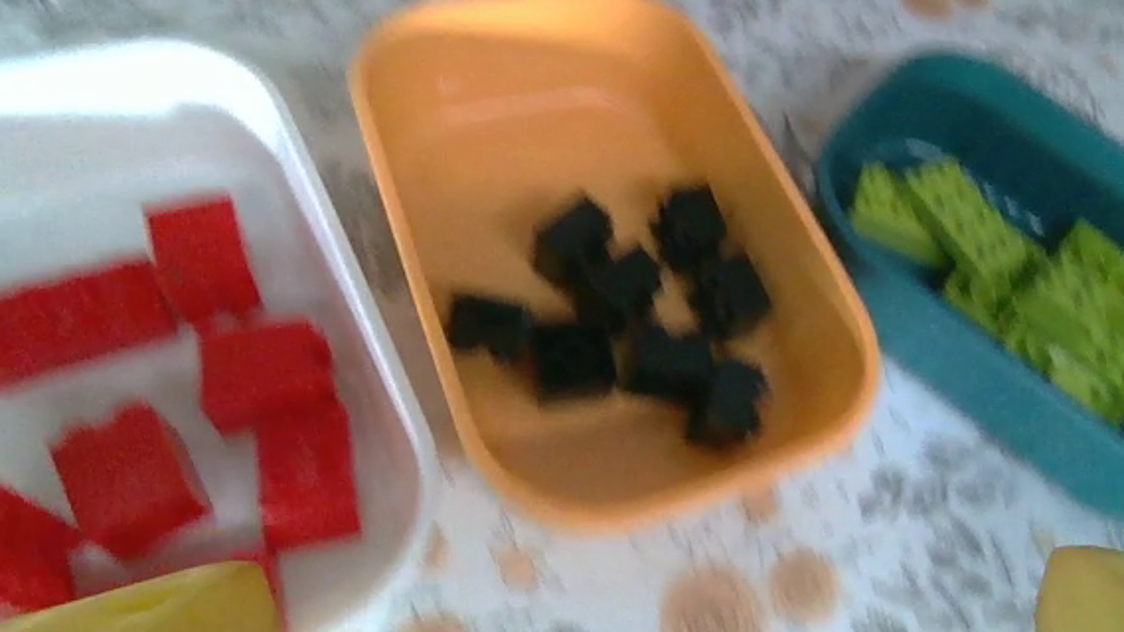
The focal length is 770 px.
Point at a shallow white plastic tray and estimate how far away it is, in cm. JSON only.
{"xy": [111, 129], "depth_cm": 31.3}
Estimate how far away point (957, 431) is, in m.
0.363
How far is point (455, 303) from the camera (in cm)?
30.3
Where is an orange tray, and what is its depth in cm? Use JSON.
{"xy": [520, 99], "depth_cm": 39.4}
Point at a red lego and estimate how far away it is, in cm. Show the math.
Pixel: (133, 488)
Opposite edges: (104, 425), (157, 542)
Apparent size = sqrt((157 - 104)**2 + (542 - 425)**2) = 128 px
Actual size ~ 4.4 cm
Distance = focal length * actual size / apparent size = 770 * 4.4 / 128 = 26.5 cm
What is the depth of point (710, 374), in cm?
31.2
